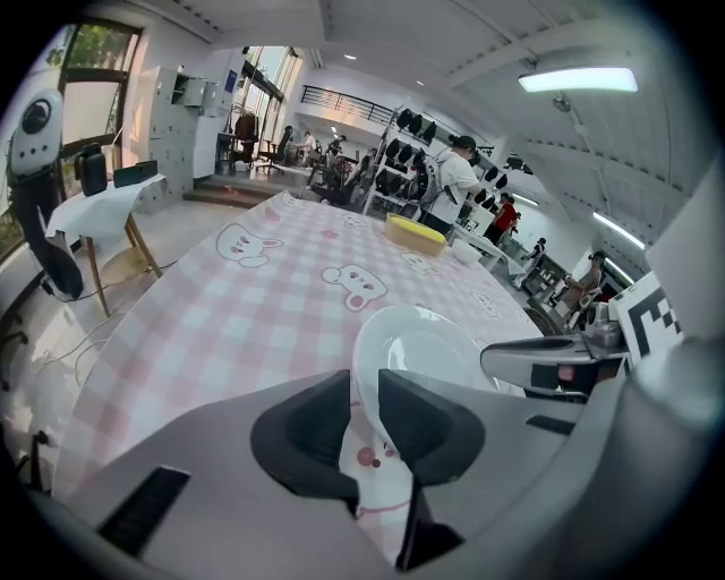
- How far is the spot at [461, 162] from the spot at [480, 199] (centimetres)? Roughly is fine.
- about 163 centimetres
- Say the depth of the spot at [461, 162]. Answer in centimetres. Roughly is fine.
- about 115 centimetres
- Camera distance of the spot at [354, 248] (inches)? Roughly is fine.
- about 12 inches
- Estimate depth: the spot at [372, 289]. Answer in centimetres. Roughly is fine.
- about 23 centimetres
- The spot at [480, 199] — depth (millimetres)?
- about 2304 millimetres
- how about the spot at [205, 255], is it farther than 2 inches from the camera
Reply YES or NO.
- YES
